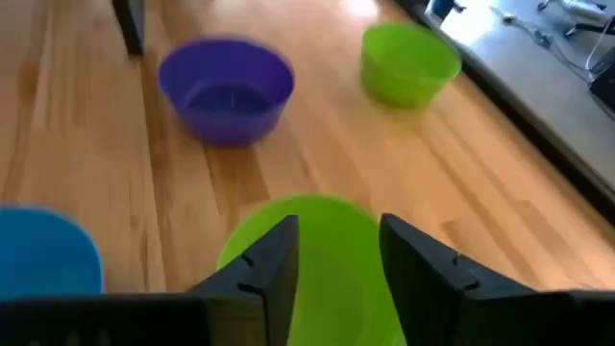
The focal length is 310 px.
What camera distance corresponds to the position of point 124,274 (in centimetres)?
20.4

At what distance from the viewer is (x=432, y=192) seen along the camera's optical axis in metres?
0.294

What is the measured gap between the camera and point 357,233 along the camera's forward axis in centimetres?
22.0

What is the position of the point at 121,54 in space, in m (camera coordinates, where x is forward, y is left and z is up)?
(0.333, 0.207, 0.129)

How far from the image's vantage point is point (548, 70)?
2.362 metres

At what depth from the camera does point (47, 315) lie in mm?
34

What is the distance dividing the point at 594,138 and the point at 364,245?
8.016 feet

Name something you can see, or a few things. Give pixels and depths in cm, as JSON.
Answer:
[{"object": "green bowl", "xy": [317, 251], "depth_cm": 23.6}]

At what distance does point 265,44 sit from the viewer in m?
0.394

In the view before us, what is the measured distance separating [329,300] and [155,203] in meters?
0.150

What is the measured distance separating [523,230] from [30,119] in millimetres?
449

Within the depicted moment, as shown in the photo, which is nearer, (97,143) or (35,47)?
(97,143)

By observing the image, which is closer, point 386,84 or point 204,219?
point 204,219

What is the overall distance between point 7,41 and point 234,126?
0.267 meters

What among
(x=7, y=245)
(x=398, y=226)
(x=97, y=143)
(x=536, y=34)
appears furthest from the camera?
(x=536, y=34)

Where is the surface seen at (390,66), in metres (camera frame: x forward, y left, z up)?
(0.409, -0.103, 0.141)

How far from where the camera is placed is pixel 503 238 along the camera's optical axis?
0.276 m

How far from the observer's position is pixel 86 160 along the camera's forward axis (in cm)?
25.0
